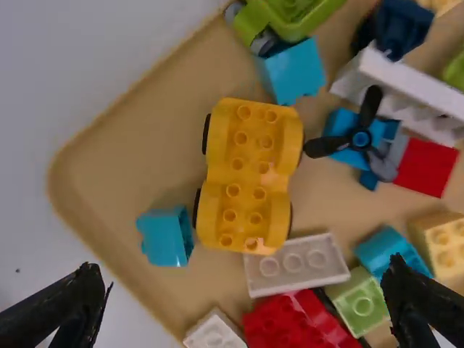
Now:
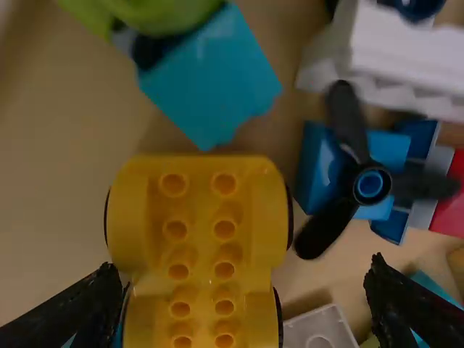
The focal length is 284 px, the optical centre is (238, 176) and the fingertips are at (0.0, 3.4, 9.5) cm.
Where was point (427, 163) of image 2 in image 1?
[393, 143]
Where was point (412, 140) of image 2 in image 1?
[387, 130]
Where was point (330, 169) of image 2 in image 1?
[341, 131]
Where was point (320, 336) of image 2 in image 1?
[318, 251]
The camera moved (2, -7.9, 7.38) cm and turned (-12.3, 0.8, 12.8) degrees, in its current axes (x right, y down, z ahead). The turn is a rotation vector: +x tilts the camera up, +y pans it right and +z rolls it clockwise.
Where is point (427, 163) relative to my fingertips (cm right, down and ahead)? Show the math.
Same point in image 1: (393, 143)
Lens distortion: small
Without the rotation = (393, 143) rotated by (12.3, -0.8, -12.8) degrees = (379, 44)
Shift in y = 44 - 163 = -119 px
Pixels from centre = 44 - 176 = -132 px
Depth = (focal length · move down - pixels from centre · move ahead) / shift = (284 · (-7.9) - (-132) · 7.38) / (-119) = (-2243.6 - (-974.16)) / (-119) = -1269.44 / (-119) = 10.7 cm
Right of the camera = (x - centre x) · depth / focal length = (427 - 238) · 10.7 / 284 = 7.1 cm
Down from the camera = (y - centre y) · depth / focal length = (163 - 176) · 10.7 / 284 = -0.5 cm
From the fingertips = (right, down, depth) - fingertips = (7.1, -0.5, 10.7) - (0.0, 3.4, 9.5) = (7.1, -3.9, 1.2) cm
Between the fingers? no
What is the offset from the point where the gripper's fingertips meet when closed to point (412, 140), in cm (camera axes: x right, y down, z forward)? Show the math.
Same point in image 1: (387, 130)
Lens distortion: small
Without the rotation = (387, 130) rotated by (12.3, -0.8, -12.8) degrees = (371, 31)
Shift in y = 31 - 140 = -109 px
Pixels from centre = 31 - 176 = -145 px
Depth = (focal length · move down - pixels from centre · move ahead) / shift = (284 · (-7.9) - (-145) · 7.38) / (-109) = (-2243.6 - (-1070.1)) / (-109) = -1173.5 / (-109) = 10.8 cm
Right of the camera ≈ 6.8 cm
Down from the camera ≈ -1.4 cm
From the fingertips = (right, down, depth) - fingertips = (6.8, -1.4, 10.8) - (0.0, 3.4, 9.5) = (6.8, -4.8, 1.3) cm
Between the fingers? no
